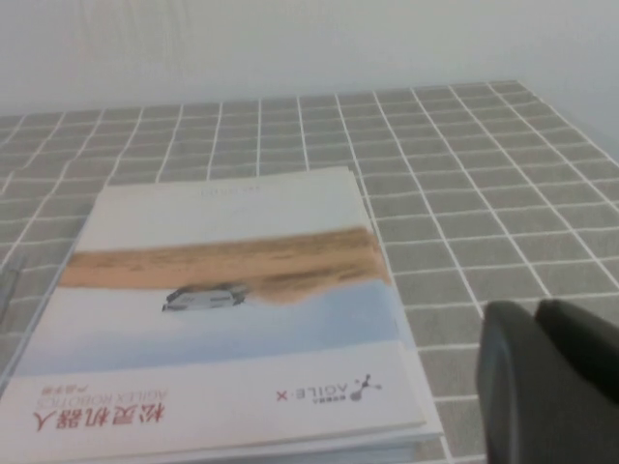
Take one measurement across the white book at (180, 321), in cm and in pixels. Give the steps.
Real size ≈ 21.7 cm
Edges: (33, 334), (398, 303)
Size in pixels = √((398 − 33)² + (334 − 303)²) = 366 px
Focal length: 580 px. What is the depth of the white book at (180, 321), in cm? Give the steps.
Depth = focal length × real size ÷ size in pixels = 580 × 21.7 ÷ 366 = 34.4 cm
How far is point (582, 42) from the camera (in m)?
0.741
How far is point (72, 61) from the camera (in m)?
0.712
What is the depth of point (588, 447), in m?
0.065
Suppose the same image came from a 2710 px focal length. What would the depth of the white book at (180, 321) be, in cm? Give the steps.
Depth = focal length × real size ÷ size in pixels = 2710 × 21.7 ÷ 366 = 160.7 cm
